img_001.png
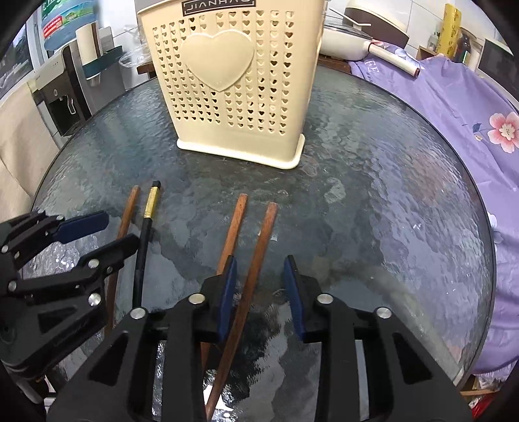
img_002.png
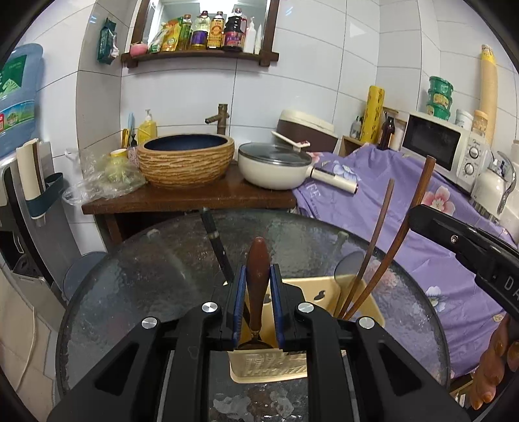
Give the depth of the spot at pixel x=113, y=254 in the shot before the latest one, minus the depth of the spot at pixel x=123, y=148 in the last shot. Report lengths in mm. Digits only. -641
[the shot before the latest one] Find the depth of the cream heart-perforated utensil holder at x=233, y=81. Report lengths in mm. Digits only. 122
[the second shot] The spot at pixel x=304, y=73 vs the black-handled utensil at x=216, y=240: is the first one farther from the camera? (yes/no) yes
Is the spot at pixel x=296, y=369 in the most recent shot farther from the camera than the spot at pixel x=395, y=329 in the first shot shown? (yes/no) yes
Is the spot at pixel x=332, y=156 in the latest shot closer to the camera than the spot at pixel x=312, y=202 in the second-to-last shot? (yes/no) no
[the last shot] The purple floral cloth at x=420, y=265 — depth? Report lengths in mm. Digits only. 488
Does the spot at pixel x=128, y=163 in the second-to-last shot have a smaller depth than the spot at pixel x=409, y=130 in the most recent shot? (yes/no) yes
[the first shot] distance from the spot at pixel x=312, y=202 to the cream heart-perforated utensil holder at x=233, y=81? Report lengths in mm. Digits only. 114
